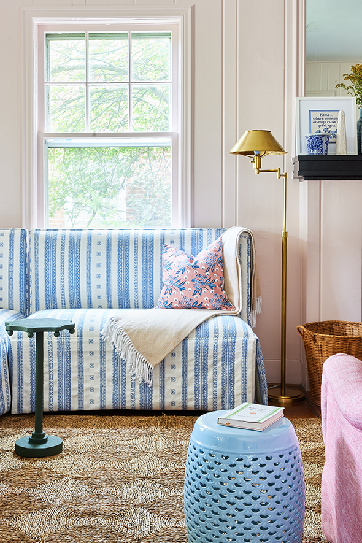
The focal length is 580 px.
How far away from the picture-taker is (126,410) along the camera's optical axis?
321cm

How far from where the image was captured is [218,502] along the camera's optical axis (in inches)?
56.9

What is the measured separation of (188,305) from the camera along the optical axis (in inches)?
128

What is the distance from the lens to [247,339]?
301 centimetres

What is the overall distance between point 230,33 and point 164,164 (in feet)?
3.12

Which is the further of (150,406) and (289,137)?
(289,137)

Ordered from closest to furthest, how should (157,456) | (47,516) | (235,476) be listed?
(235,476) → (47,516) → (157,456)

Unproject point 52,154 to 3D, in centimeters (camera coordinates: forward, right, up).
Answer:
(389, -88, 80)

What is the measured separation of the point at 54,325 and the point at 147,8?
2.34 m

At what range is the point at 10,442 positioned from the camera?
8.71 ft

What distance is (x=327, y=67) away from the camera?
3679mm

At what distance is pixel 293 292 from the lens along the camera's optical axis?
3.81 m

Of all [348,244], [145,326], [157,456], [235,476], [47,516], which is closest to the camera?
[235,476]

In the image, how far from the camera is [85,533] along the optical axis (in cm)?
187

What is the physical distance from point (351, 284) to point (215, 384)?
46.7 inches

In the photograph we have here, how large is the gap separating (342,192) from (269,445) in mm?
2455

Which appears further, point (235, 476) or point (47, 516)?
point (47, 516)

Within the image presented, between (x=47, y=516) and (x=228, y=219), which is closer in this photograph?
(x=47, y=516)

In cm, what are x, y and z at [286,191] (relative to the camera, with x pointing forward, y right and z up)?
(374, 69, 52)

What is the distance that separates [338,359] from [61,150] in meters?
2.75

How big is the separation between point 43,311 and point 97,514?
5.16ft

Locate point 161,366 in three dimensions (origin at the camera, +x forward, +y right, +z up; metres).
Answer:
(3.03, -0.11, -0.50)

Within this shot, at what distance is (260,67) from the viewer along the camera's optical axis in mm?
3735
